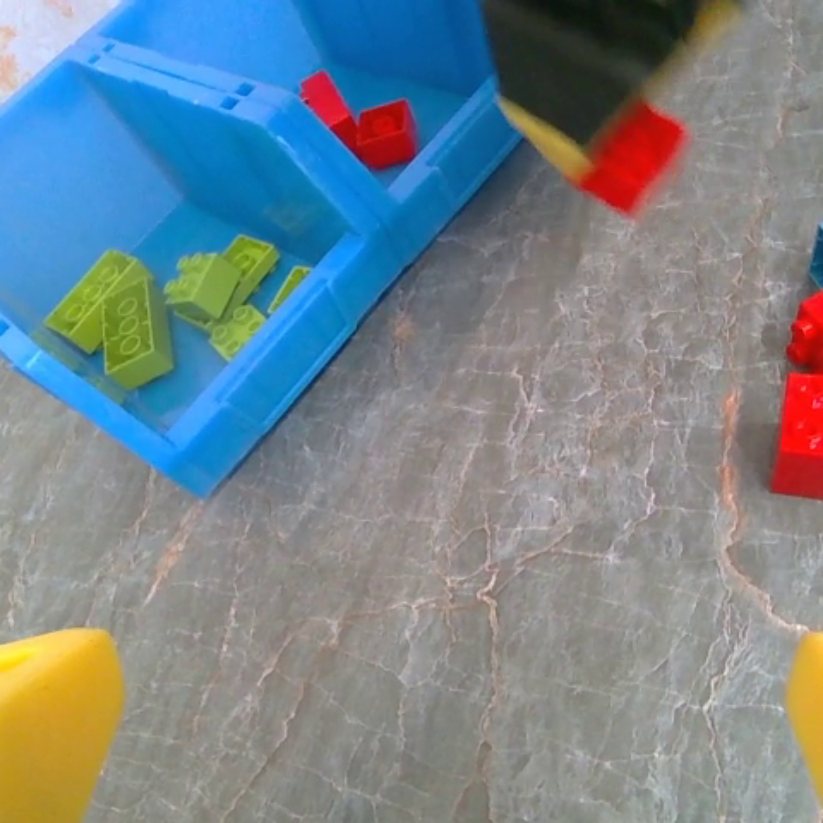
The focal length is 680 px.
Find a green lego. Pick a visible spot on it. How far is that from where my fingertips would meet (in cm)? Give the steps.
Where the fingertips would meet: at (452, 662), depth ≈ 9.4 cm
Green lego: at (78, 316), depth ≈ 40.6 cm
Ahead = object depth − fingertip depth = 40.6 − 9.4 = 31.2 cm
Right of the fingertips ≈ -22.3 cm
Down from the fingertips ≈ -9.3 cm
Total distance = √(ahead² + right² + down²) = √(31.2² + (-22.3)² + (-9.3)²) = 39.5 cm
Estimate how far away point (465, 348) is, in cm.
33.9
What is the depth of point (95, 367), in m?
0.40
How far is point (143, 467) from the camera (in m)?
0.37
